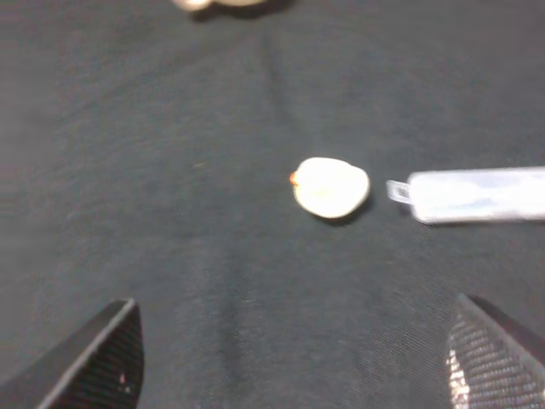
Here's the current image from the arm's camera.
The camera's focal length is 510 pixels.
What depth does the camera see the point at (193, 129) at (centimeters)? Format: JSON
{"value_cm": 41.4}

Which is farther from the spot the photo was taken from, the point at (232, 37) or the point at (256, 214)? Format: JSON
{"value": "point at (232, 37)"}

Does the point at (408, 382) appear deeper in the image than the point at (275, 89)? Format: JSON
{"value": false}

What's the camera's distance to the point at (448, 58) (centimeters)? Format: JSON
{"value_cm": 45.0}

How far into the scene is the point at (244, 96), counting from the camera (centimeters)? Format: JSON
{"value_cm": 42.9}

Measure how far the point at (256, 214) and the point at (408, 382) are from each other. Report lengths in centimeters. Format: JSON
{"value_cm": 15.3}

